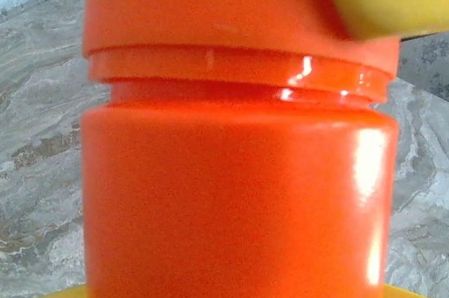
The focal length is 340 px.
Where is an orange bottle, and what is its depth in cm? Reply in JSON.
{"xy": [238, 150], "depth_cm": 4.5}
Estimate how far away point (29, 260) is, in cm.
30.0
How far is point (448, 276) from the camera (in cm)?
37.5
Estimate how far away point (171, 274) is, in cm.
4.8
